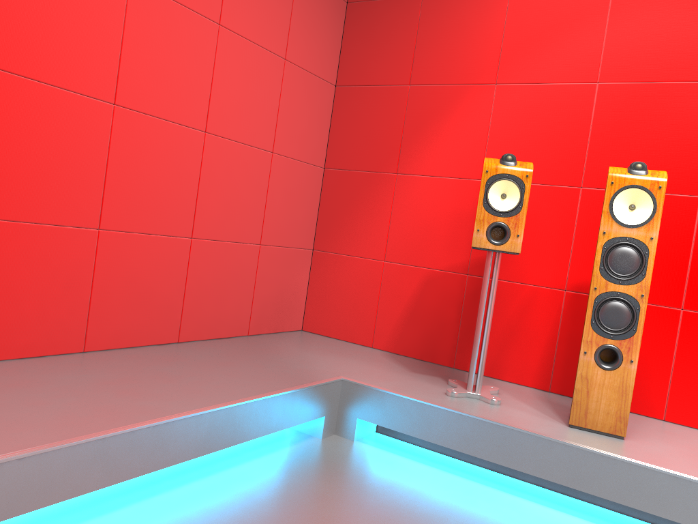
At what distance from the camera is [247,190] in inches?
123

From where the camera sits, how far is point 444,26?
10.8ft

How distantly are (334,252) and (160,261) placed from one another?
1.18 meters

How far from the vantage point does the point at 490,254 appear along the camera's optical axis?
2.59 m

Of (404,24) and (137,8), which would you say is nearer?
(137,8)

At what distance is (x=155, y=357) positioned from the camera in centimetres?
252

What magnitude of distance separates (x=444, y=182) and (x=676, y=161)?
1.11m

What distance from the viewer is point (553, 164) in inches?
117

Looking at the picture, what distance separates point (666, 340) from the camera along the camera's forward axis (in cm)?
268

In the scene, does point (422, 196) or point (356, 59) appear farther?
point (356, 59)

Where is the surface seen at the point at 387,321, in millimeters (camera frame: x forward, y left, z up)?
(3411, -217, -333)

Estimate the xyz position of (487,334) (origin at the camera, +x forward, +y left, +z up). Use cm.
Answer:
(260, -60, -31)

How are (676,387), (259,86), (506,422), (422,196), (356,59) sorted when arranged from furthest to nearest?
(356,59), (422,196), (259,86), (676,387), (506,422)

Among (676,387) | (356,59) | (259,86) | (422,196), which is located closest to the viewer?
(676,387)

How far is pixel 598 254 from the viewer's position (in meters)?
2.31

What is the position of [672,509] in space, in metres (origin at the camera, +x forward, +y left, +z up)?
(1.96, -1.05, -0.80)

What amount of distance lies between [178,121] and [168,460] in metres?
1.51

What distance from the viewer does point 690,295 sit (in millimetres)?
2642

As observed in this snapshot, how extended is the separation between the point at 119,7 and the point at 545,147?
2016mm

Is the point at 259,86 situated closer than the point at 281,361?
No

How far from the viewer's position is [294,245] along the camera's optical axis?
3.53 meters

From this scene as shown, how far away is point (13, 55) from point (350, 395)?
1797 millimetres

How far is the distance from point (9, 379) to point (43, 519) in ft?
1.80
